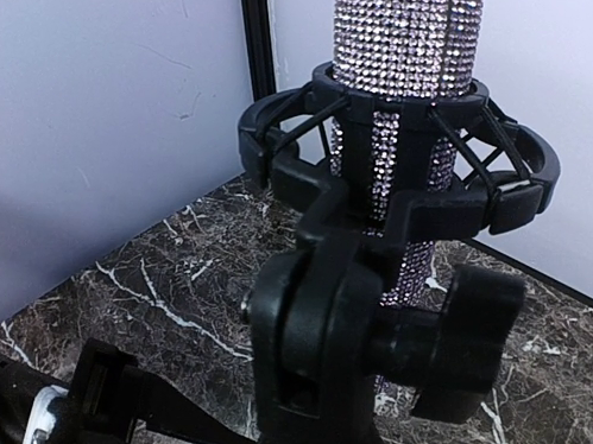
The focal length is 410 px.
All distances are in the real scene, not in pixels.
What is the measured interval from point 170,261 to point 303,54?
0.357m

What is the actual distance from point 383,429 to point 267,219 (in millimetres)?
326

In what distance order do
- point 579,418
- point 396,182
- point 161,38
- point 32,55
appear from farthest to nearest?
point 161,38 → point 32,55 → point 579,418 → point 396,182

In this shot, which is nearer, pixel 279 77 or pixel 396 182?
pixel 396 182

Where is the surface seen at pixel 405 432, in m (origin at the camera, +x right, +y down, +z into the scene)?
(0.093, 0.185, 0.315)

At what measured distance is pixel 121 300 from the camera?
463 millimetres

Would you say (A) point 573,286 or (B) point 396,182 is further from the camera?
(A) point 573,286

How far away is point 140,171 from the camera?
58.1 centimetres

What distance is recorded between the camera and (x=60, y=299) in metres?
0.470

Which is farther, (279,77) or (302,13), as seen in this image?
(279,77)

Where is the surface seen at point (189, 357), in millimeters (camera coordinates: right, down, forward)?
(-111, 141, 397)

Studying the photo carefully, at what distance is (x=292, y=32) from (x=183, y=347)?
0.463 metres

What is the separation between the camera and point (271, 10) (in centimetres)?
57.7

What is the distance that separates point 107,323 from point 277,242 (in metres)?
0.236

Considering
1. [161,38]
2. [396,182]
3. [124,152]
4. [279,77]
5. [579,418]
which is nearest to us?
[396,182]

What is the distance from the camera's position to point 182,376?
380 millimetres

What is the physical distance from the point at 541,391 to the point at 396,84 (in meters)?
0.364

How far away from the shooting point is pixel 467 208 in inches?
3.57

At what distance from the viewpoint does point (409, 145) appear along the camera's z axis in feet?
0.333

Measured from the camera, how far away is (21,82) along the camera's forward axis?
1.313 ft

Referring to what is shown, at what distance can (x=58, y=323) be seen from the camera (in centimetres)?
43.9

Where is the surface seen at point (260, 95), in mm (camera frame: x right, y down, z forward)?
(-62, -215, 670)

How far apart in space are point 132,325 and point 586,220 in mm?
529
